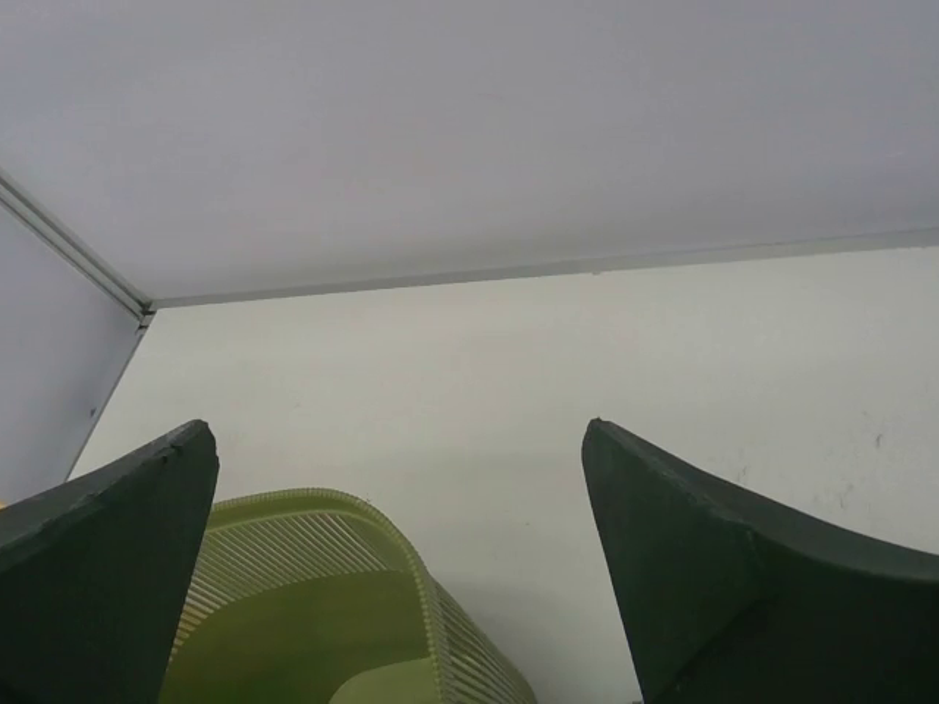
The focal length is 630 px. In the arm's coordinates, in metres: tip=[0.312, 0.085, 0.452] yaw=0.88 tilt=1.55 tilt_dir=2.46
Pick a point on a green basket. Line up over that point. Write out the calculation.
Green basket: pixel (308, 587)
Going straight down, the gripper lands: below the picture
Offset right in the picture: about -0.163 m
Offset up in the picture: about 0.055 m
Picture right, in the arm's axes = (cos(yaw), sin(yaw)) = (cos(0.88), sin(0.88)) = (0.637, 0.771)
Picture up, in the arm's axes = (-sin(yaw), cos(yaw)) = (-0.771, 0.637)
Move = offset right * picture right + offset up * picture up = -0.163 * (0.637, 0.771) + 0.055 * (-0.771, 0.637) = (-0.146, -0.091) m
New position = tip + move = (0.312, 0.085) + (-0.146, -0.091) = (0.166, -0.006) m
Length of the move = sqrt((-0.146)^2 + (-0.091)^2) = 0.172 m
Already lined up (within 0.02 m)? 0.172 >= 0.02, so no
